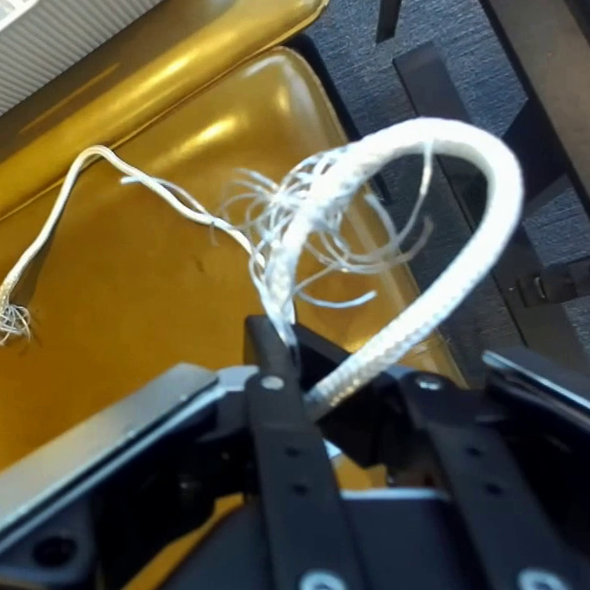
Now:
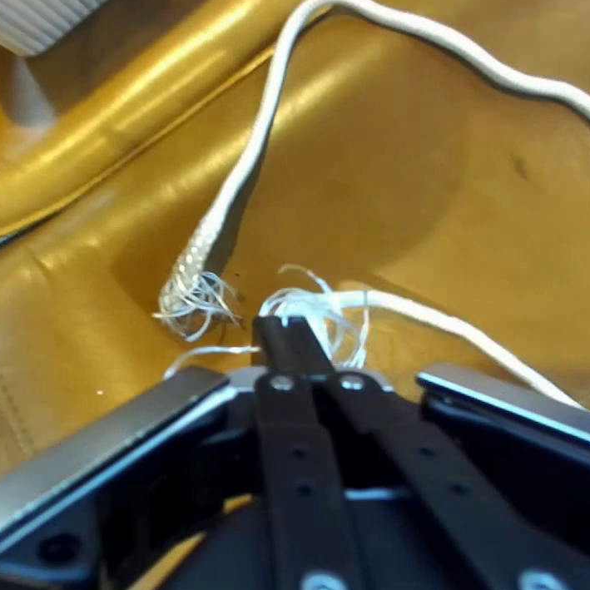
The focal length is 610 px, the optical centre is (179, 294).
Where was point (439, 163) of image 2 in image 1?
[154, 258]
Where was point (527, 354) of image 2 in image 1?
hidden
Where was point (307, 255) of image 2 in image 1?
[79, 303]
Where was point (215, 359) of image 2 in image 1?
[18, 363]
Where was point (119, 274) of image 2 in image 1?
out of view
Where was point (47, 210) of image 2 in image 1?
out of view
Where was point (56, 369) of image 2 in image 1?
out of view
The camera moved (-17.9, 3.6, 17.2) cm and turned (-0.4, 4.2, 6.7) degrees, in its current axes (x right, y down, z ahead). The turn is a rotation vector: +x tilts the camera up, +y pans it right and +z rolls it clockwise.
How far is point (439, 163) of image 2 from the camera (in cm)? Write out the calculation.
In image 1: (154, 258)
Lens distortion: small
With the camera's turn undone = (154, 258) rotated by (0.4, -4.2, -6.7) degrees = (105, 259)
Disparity in x = 105 - 439 = -334 px
Pixels from centre = 105 - 179 = -74 px
Depth = (focal length * move right - pixels from centre * move ahead) / disparity = (610 * (-17.9) - (-74) * 17.2) / (-334) = (-10919 - (-1272.8)) / (-334) = -9646.2 / (-334) = 28.9 cm
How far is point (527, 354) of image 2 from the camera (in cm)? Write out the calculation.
In image 1: hidden, so can't triangulate
Depth ≈ 27.9 cm
